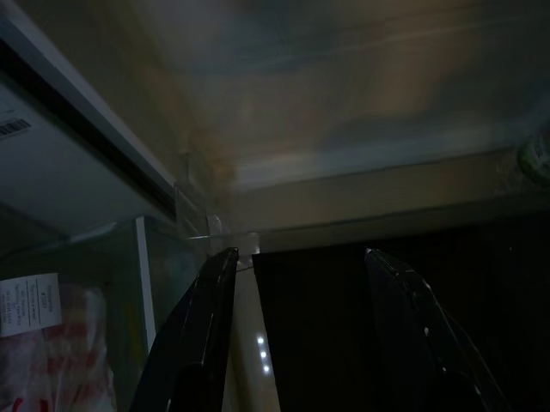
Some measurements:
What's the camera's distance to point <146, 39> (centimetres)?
21.7 centimetres
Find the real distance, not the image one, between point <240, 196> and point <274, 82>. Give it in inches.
5.2 inches
